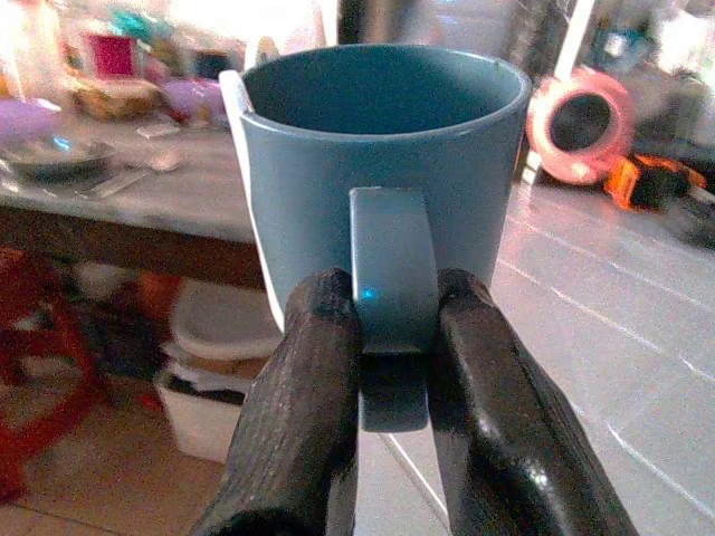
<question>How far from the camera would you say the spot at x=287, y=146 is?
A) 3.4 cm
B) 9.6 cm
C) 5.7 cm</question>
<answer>B</answer>
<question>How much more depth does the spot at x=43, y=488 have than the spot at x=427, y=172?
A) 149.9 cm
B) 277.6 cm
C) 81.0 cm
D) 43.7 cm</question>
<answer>C</answer>
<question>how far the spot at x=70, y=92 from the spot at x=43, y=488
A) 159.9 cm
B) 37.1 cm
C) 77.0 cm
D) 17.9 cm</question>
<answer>C</answer>
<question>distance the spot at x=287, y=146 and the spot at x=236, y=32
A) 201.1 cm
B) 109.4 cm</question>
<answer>B</answer>
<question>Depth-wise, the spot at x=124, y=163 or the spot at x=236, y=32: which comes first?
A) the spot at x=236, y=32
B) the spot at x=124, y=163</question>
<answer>B</answer>
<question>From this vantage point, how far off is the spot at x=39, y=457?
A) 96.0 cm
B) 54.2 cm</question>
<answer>A</answer>
